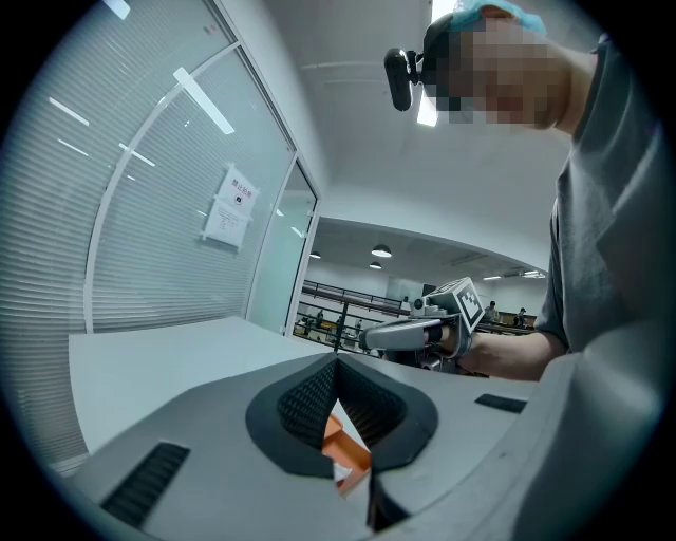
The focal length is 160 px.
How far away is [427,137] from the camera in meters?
1.92

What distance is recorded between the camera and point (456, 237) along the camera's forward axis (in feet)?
6.75

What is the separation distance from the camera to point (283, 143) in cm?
118.0

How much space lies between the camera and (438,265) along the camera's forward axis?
4184 millimetres

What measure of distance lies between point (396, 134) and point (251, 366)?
3245mm

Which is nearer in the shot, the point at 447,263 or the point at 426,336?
the point at 426,336

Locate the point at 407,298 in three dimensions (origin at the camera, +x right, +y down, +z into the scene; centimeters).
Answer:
(191.6, 80.5, 427.1)

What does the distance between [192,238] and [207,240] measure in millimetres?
100

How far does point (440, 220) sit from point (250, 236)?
2.50m

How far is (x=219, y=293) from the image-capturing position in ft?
3.03

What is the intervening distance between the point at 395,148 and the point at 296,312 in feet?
10.41

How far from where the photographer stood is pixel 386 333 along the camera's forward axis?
18.1cm

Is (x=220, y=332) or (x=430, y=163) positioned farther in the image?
(x=430, y=163)

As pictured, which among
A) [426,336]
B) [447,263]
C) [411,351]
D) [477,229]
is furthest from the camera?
[447,263]

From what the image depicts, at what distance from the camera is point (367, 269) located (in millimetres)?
4409

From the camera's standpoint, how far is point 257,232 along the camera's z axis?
3.914 ft

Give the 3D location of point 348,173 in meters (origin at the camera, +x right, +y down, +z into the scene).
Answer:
(0.146, -1.671, 2.503)

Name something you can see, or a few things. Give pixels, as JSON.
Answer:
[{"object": "orange box", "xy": [345, 447]}]
